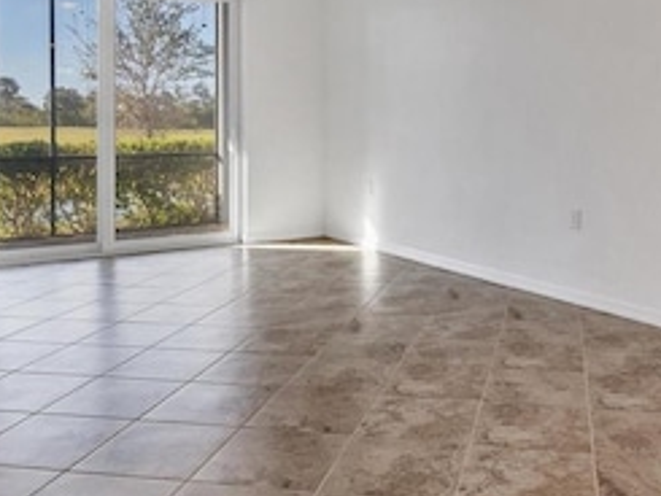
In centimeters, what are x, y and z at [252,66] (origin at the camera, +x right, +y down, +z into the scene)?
(-71, -172, 695)

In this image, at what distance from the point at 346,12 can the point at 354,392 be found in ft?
14.4

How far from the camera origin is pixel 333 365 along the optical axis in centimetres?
381

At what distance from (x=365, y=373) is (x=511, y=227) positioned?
2024 millimetres

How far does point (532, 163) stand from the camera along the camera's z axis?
4.94 meters

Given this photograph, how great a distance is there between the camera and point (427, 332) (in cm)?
428

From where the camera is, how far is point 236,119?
7015 millimetres

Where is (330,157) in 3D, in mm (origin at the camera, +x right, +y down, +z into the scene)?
(24, -914, 7365)

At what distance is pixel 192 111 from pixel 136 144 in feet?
1.94

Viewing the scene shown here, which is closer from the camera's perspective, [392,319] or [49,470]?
[49,470]

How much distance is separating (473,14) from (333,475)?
12.1 feet

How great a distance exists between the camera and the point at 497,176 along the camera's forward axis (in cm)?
527

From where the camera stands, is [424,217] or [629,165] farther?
[424,217]

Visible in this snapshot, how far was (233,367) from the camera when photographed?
383cm

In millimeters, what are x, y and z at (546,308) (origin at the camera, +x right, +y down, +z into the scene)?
(1356, 358, 4674)

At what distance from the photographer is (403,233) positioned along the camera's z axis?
6421mm

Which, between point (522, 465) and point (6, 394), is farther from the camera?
point (6, 394)

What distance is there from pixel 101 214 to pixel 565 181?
3.95 meters

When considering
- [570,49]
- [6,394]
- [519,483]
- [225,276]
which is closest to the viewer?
[519,483]

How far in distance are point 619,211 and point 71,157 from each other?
446cm

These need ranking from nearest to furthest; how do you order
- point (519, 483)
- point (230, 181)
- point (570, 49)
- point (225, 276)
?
point (519, 483) < point (570, 49) < point (225, 276) < point (230, 181)

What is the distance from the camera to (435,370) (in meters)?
3.68

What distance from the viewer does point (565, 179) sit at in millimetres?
4701
